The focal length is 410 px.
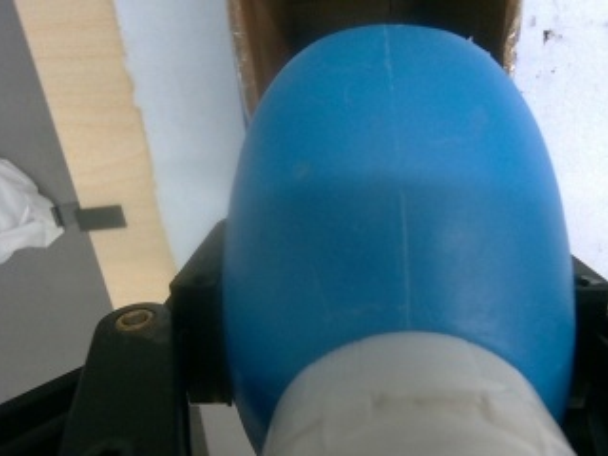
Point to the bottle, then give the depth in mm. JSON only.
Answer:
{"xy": [398, 236], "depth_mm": 63}

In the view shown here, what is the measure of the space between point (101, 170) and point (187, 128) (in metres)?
0.092

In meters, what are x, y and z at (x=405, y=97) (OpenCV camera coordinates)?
(0.017, -0.022, 0.069)

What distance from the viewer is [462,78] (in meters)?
0.072

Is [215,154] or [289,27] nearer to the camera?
[289,27]

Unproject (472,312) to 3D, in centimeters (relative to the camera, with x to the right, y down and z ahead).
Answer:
(2.5, 1.3, 6.1)

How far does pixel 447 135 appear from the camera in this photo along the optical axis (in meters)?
0.067

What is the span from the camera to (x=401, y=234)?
2.49 inches

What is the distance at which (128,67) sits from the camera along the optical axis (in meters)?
0.321

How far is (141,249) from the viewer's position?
0.387 m

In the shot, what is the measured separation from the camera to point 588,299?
0.246 ft

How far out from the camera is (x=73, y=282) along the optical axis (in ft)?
3.813

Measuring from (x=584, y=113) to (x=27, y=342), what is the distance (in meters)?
1.461

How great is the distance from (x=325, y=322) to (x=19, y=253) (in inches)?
51.87

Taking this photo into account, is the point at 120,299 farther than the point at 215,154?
Yes

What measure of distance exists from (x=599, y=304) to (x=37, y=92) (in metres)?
1.192

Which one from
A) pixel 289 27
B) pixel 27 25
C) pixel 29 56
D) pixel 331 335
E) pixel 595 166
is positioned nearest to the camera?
pixel 331 335

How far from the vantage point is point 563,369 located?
0.067m
